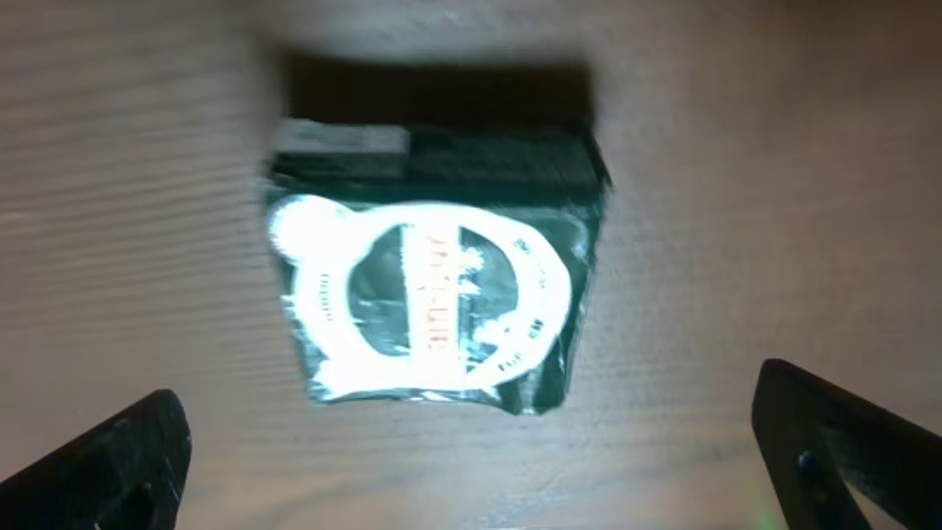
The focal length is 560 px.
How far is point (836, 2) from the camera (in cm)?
10.3
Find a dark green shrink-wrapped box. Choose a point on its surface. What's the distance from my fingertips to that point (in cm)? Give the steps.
Where the fingertips would meet: pixel (451, 423), depth ≈ 9.5 cm
Dark green shrink-wrapped box: pixel (433, 222), depth ≈ 9.8 cm
Ahead = object depth - fingertip depth = 9.8 - 9.5 = 0.3 cm
Right of the fingertips ≈ -0.3 cm
Down from the fingertips ≈ -3.4 cm
Distance = √(ahead² + right² + down²) = √(0.3² + (-0.3)² + (-3.4)²) = 3.4 cm
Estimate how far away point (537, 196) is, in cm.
9.7
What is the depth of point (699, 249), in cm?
13.9
